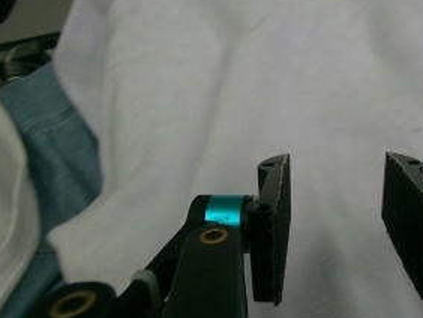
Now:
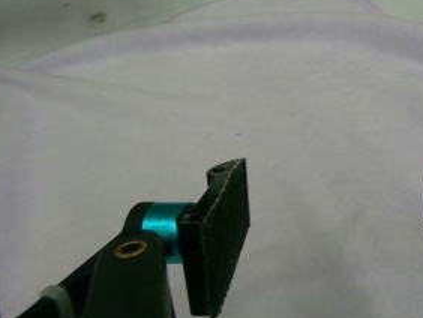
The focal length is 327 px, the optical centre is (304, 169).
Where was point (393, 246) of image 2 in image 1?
out of view
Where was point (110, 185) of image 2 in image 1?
[350, 27]
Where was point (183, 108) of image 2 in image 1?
out of view
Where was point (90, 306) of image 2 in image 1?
on the gripper
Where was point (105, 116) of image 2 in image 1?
out of view
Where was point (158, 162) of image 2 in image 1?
[397, 14]
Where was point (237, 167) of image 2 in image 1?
on the gripper
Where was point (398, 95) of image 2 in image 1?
out of view
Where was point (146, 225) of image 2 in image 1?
on the gripper
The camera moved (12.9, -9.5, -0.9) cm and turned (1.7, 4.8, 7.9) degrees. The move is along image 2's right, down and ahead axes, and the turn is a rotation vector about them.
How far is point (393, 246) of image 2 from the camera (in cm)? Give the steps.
Match in image 1: out of view, so can't triangulate
Estimated depth ≈ 18.2 cm
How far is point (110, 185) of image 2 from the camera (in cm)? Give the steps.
Match in image 1: (350, 27)
Lens distortion: small
Corrected for the turn = (350, 27) rotated by (-1.7, -4.8, -7.9) degrees = (303, 36)
Shift in x = 303 - 110 = 193 px
Pixels from centre = 303 - 304 = -1 px
Depth = (focal length · move right - pixels from centre · move ahead) / shift = (327 · 12.9 - (-1) · (-0.9)) / 193 = (4218.3 - 0.9) / 193 = 4217.4 / 193 = 21.9 cm
